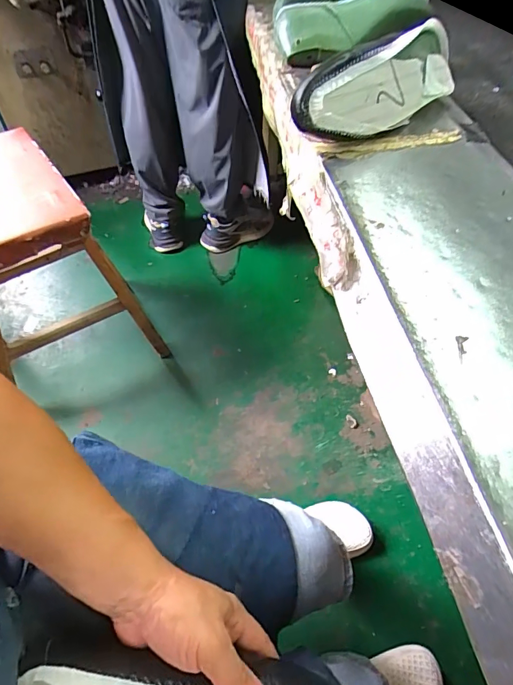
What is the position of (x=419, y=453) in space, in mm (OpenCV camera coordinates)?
(119, 80, 306)

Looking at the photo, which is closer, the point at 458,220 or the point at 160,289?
the point at 458,220

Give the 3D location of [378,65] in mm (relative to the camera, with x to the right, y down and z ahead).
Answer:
(148, -336, 512)

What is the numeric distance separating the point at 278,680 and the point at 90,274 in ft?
4.107

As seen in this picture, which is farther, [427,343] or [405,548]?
[405,548]

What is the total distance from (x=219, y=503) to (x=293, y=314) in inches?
35.06

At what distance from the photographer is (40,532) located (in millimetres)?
298

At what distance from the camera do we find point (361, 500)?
0.956 meters

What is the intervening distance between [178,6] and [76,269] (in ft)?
2.529

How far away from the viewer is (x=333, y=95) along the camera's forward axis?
19.30 inches

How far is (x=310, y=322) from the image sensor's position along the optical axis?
1.250 m

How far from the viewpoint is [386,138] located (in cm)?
54.5

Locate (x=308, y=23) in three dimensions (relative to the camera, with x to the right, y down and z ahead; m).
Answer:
(0.082, -0.509, 0.675)

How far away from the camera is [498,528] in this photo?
0.254m

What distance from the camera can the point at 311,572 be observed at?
40.7cm

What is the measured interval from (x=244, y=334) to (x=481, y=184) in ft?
2.614

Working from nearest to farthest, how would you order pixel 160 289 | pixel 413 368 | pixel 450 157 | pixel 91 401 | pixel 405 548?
1. pixel 413 368
2. pixel 450 157
3. pixel 405 548
4. pixel 91 401
5. pixel 160 289

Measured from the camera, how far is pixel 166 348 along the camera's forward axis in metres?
1.151

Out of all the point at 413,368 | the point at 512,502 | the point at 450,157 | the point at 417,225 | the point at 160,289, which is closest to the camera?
the point at 512,502

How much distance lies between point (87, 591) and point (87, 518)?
0.168 ft

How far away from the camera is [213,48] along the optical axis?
3.174 ft

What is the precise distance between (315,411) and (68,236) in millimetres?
694

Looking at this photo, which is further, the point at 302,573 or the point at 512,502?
the point at 302,573
